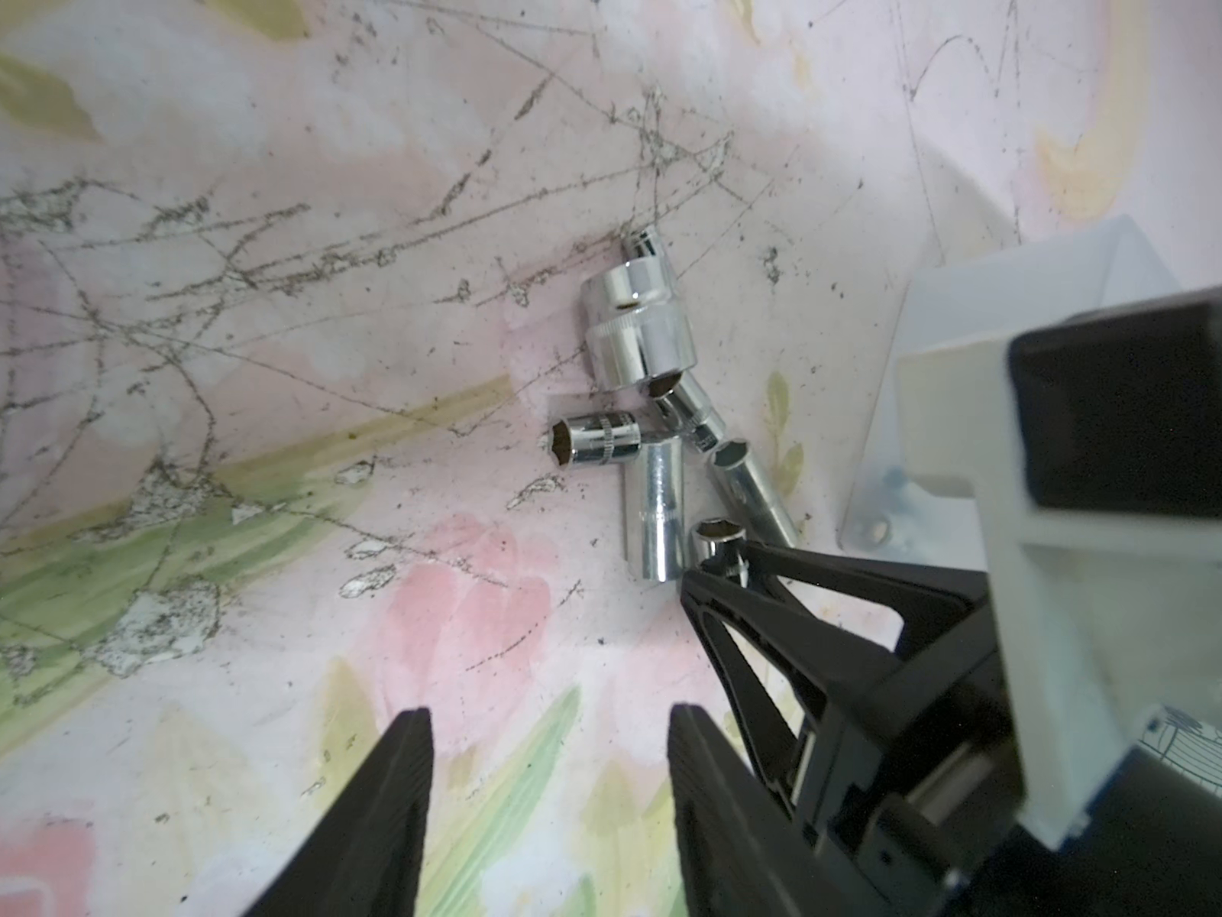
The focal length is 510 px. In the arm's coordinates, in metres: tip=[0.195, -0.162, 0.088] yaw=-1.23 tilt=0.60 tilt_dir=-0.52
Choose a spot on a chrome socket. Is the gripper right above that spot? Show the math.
Chrome socket: pixel (597, 437)
Where the gripper would land: (442, 601)
Error right in the image ≈ 0.044 m
Error up in the image ≈ 0.047 m
Image right, in the arm's axes = (cos(yaw), sin(yaw)) = (cos(-1.23), sin(-1.23)) = (0.334, -0.942)
Image up, in the arm's axes = (-sin(yaw), cos(yaw)) = (0.942, 0.334)
Move = error right * image right + error up * image up = 0.044 * (0.334, -0.942) + 0.047 * (0.942, 0.334) = (0.059, -0.026) m
Goal = tip + move = (0.195, -0.162) + (0.059, -0.026) = (0.254, -0.188) m
Length of the move = sqrt(0.059^2 + (-0.026)^2) = 0.064 m
Lined up (within 0.02 m)? 0.064 >= 0.02, so no
